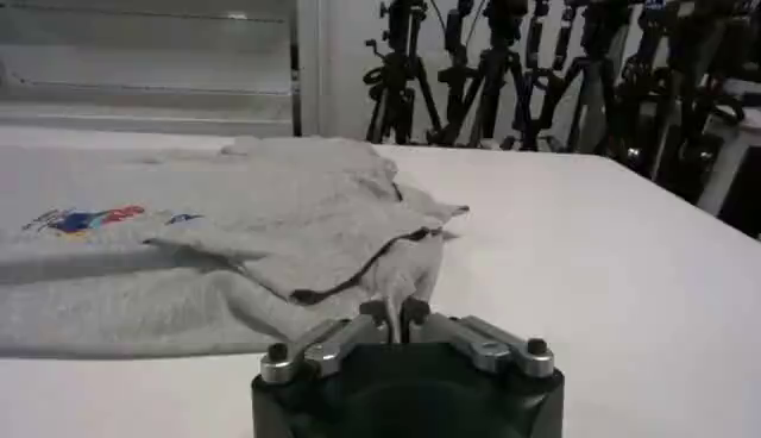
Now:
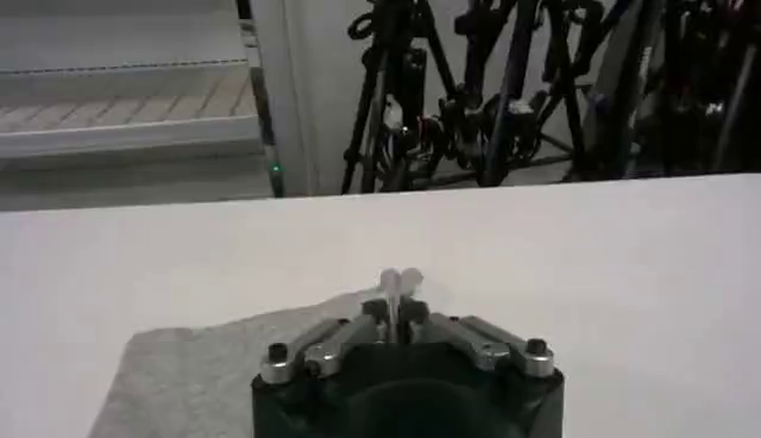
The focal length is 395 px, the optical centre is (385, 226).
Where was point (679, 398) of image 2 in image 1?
[470, 208]
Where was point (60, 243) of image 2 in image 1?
[194, 154]
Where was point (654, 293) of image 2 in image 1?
[482, 188]
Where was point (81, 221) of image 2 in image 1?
[203, 149]
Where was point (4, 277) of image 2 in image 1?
[172, 161]
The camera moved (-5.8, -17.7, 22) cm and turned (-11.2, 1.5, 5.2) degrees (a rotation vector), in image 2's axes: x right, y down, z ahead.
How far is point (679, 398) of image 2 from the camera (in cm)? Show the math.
Match in image 1: (470, 208)
Lens distortion: small
With the camera's turn undone = (470, 208) rotated by (11.2, -1.5, -5.2) degrees = (456, 122)
Disparity in y = 122 - 398 = -276 px
Pixels from centre = 122 - 226 = -104 px
Depth = (focal length × move down - pixels from centre × move ahead) / disparity = (395 × (-17.7) - (-104) × 22) / (-276) = (-6991.5 - (-2288)) / (-276) = -4703.5 / (-276) = 17.0 cm
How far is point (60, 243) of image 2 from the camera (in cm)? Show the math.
Match in image 1: (194, 154)
Lens distortion: small
With the camera's turn undone = (194, 154) rotated by (11.2, -1.5, -5.2) degrees = (161, 89)
Disparity in y = 89 - 243 = -154 px
Pixels from centre = 89 - 226 = -137 px
Depth = (focal length × move down - pixels from centre × move ahead) / disparity = (395 × (-17.7) - (-137) × 22) / (-154) = (-6991.5 - (-3014)) / (-154) = -3977.5 / (-154) = 25.8 cm
